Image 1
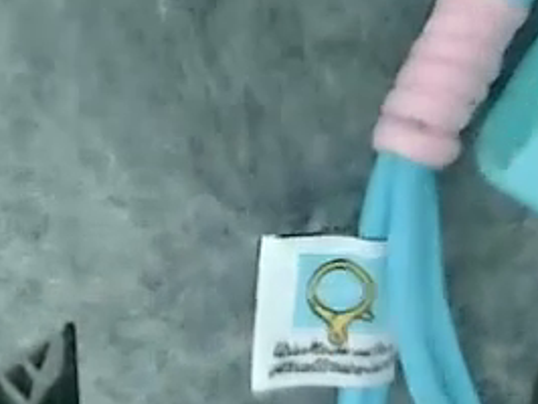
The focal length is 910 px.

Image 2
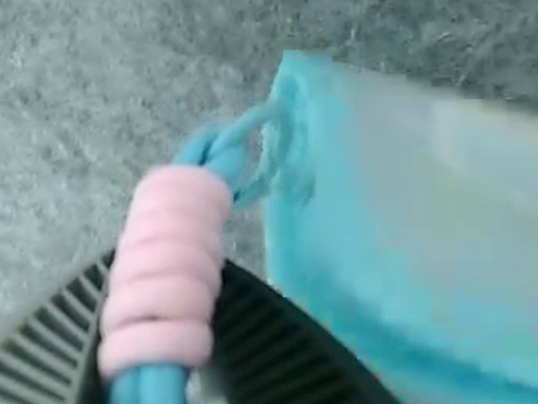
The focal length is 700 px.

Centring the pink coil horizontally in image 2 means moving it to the right.
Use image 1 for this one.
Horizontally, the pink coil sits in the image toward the right.
